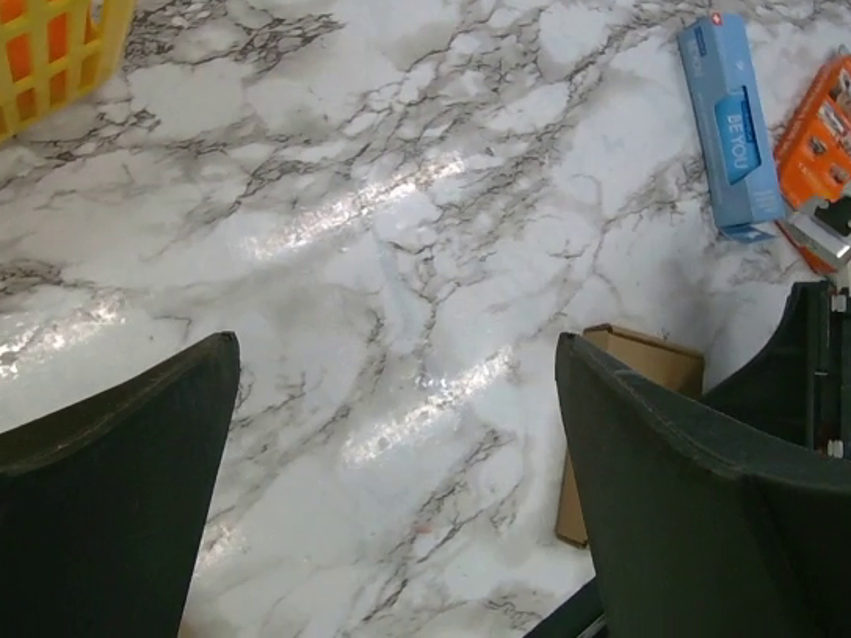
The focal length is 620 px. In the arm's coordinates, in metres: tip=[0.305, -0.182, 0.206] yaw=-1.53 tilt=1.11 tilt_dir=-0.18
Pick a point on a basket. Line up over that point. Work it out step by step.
Basket: at (13, 18)
Where the gripper would land: (261, 367)
Error right in the picture: about -0.100 m
Error up in the picture: about 0.101 m
Picture right, in the arm's axes = (cos(yaw), sin(yaw)) = (cos(-1.53), sin(-1.53)) = (0.041, -0.999)
Picture up, in the arm's axes = (-sin(yaw), cos(yaw)) = (0.999, 0.041)
Move = error right * picture right + error up * picture up = -0.100 * (0.041, -0.999) + 0.101 * (0.999, 0.041) = (0.097, 0.104) m
New position = tip + move = (0.305, -0.182) + (0.097, 0.104) = (0.402, -0.078) m
Length of the move = sqrt(0.097^2 + 0.104^2) = 0.142 m
Already lined up (within 0.02 m)? 0.142 >= 0.02, so no
